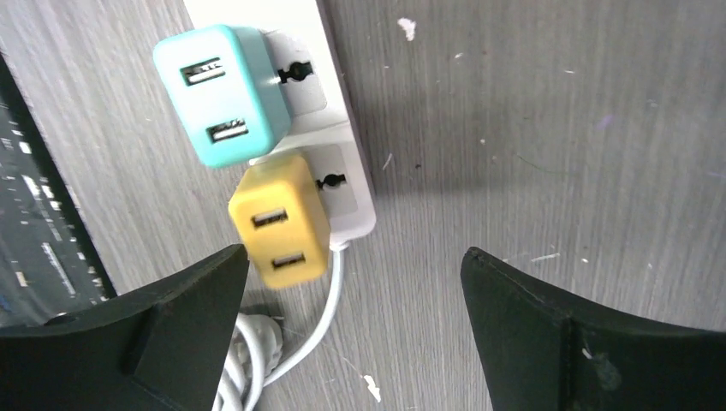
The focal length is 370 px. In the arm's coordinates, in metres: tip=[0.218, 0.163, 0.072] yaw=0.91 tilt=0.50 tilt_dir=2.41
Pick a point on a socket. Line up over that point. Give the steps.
Socket: pixel (347, 184)
Where the gripper would land: (349, 225)
Offset right in the image ≈ 0.000 m
Offset up in the image ≈ 0.020 m
Image right, in the arm's axes = (cos(yaw), sin(yaw)) = (cos(0.91), sin(0.91)) = (0.614, 0.790)
Image up, in the arm's axes = (-sin(yaw), cos(yaw)) = (-0.790, 0.614)
Move = offset right × image right + offset up × image up = 0.000 × (0.614, 0.790) + 0.020 × (-0.790, 0.614) = (-0.016, 0.012) m
Goal = tip + move = (0.218, 0.163) + (-0.016, 0.012) = (0.202, 0.175) m
Distance to move = √((-0.016)² + 0.012²) = 0.02000 m
Lined up before moving (within 0.02 m)? 0.02000 ≥ 0.02, so no
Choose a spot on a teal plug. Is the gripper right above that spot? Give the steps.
Teal plug: pixel (221, 90)
Where the gripper would land: (349, 225)
Offset right in the image ≈ -0.038 m
Offset up in the image ≈ 0.064 m
Image right, in the arm's axes = (cos(yaw), sin(yaw)) = (cos(0.91), sin(0.91)) = (0.614, 0.790)
Image up, in the arm's axes = (-sin(yaw), cos(yaw)) = (-0.790, 0.614)
Move = offset right × image right + offset up × image up = -0.038 × (0.614, 0.790) + 0.064 × (-0.790, 0.614) = (-0.074, 0.009) m
Goal = tip + move = (0.218, 0.163) + (-0.074, 0.009) = (0.144, 0.172) m
Distance to move = √((-0.074)² + 0.009²) = 0.075 m
Lined up (within 0.02 m)? 0.075 ≥ 0.02, so no
